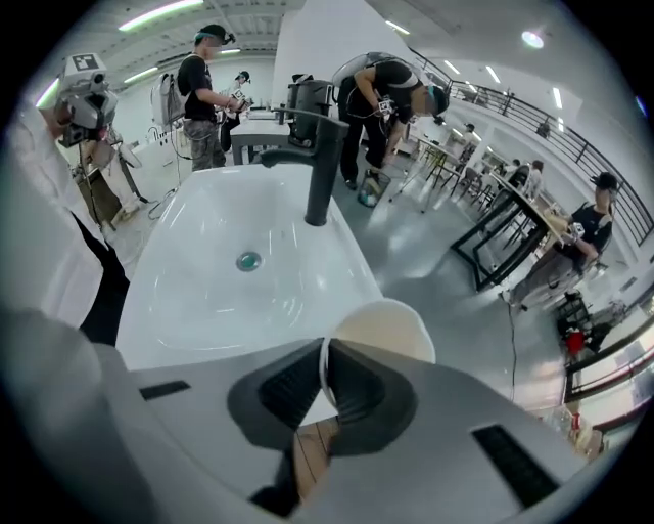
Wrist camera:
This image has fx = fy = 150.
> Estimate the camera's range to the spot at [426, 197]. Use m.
1.818 m
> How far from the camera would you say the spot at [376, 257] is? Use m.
0.990 m
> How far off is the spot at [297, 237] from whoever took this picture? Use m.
0.275 m
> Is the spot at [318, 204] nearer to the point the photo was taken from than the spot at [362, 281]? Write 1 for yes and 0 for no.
0
